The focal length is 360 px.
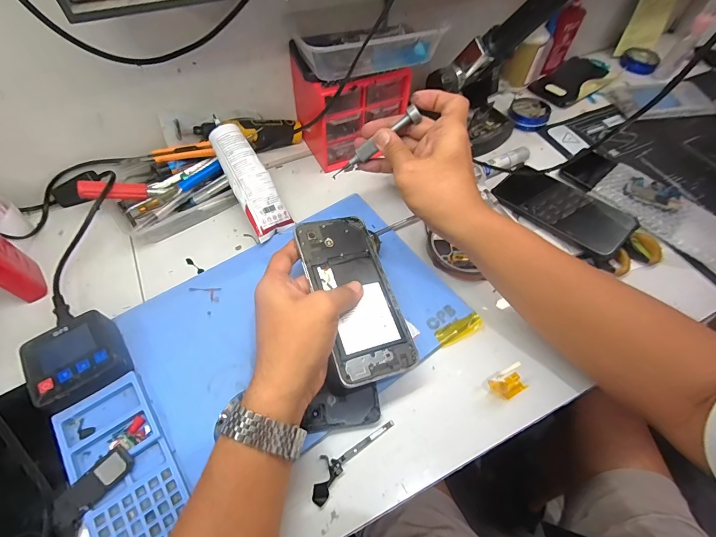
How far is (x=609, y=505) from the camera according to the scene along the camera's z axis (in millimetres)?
497

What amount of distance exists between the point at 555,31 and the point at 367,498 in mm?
739

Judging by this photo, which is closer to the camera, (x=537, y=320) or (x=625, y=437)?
(x=537, y=320)

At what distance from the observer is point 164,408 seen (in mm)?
328

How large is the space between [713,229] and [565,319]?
31.8 centimetres

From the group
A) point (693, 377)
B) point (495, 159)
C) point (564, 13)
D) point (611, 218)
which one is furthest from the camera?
point (564, 13)

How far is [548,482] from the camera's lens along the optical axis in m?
0.899

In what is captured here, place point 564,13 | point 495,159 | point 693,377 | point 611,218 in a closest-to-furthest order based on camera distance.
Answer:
1. point 693,377
2. point 611,218
3. point 495,159
4. point 564,13

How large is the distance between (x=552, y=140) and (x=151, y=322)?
608 mm

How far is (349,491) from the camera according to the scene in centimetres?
30.6

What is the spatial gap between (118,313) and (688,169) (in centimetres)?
82.2

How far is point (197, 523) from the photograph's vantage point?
0.778 ft

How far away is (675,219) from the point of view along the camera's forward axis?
465mm

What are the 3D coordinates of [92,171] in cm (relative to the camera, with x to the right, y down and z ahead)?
(-33.2, -12.0, 45.6)

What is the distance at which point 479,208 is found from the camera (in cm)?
32.4

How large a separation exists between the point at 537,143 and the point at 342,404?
496mm

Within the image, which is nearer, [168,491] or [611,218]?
[168,491]

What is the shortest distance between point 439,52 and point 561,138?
240 mm

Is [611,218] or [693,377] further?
[611,218]

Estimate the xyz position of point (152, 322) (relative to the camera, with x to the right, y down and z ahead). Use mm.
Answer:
(-210, 55, 372)

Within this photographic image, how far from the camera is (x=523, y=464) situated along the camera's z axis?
93.4 centimetres

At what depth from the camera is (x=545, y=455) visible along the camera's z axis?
3.081 ft

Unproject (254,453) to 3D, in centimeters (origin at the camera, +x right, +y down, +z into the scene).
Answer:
(-7.1, 12.7, 25.0)
